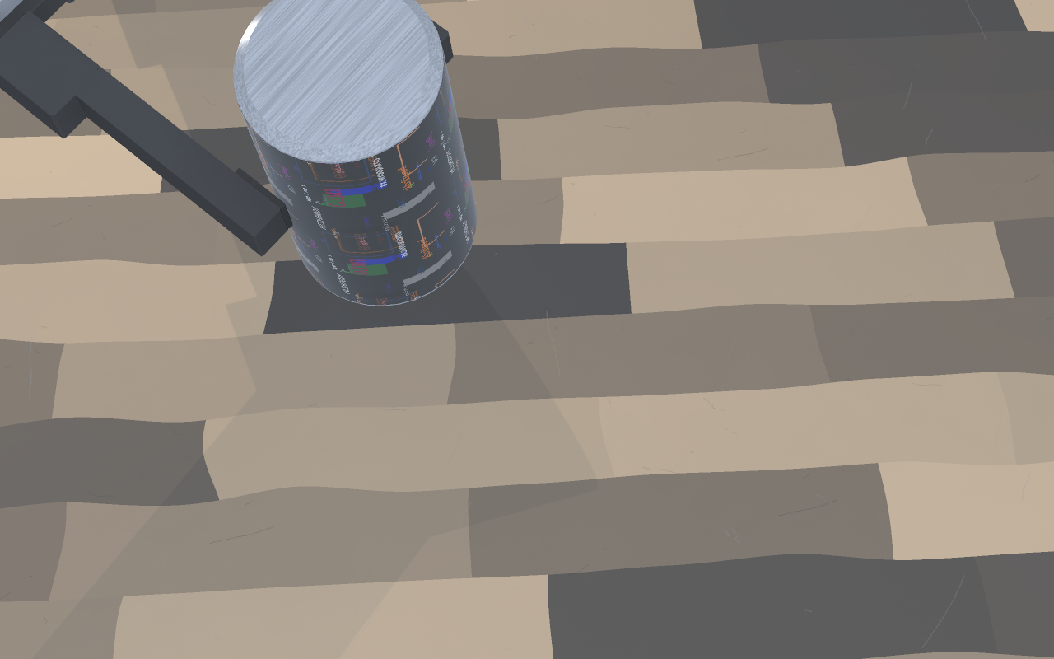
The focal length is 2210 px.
The can at [360, 142] — depth? That's 67.4 cm.
Based on this photo, what's the distance between pixel [936, 428] and the can at [360, 142]? roughly 32.7 cm
I'm trying to tell which is farther from the camera, pixel [936, 428] or pixel [235, 133]. Pixel [235, 133] is the more distant one.
Depth reading at pixel [933, 270]? Roughly 96.8 cm.
